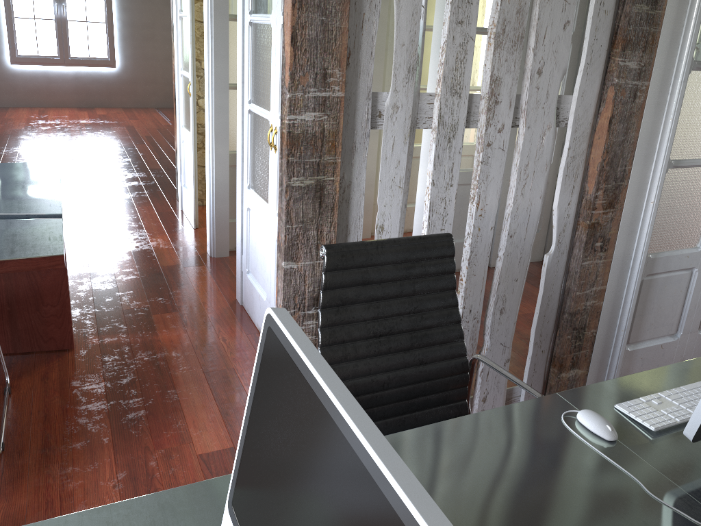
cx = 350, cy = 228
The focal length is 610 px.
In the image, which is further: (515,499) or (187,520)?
(515,499)

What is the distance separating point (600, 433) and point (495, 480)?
0.32m

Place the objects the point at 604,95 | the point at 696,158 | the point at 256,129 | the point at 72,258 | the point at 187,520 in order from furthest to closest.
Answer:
the point at 72,258
the point at 256,129
the point at 696,158
the point at 604,95
the point at 187,520

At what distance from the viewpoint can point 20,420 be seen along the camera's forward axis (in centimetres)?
245

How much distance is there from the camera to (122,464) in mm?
2243

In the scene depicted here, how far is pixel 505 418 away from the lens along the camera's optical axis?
1430 mm

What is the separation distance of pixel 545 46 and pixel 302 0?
0.93 meters

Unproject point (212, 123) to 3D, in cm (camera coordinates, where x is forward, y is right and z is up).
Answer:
(395, -90, 69)

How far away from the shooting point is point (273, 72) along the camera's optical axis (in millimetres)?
2705

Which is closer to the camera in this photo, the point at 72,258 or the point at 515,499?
the point at 515,499

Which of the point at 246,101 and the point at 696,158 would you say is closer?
the point at 696,158

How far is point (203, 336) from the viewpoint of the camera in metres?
3.18

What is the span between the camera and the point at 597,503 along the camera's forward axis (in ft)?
3.88

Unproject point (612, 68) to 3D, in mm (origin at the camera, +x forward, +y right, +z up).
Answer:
(2263, 978, 598)

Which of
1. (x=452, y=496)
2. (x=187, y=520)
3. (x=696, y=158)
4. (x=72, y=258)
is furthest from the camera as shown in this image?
(x=72, y=258)

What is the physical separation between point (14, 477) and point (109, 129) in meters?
7.24

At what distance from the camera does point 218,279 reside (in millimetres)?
3895

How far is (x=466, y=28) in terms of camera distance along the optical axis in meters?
1.97

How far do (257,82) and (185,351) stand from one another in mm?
1385

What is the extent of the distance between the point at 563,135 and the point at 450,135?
253 centimetres

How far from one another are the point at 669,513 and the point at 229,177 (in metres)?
3.50

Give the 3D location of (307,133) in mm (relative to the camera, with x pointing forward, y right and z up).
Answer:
(1801, -129, 283)

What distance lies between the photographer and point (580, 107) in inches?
89.6
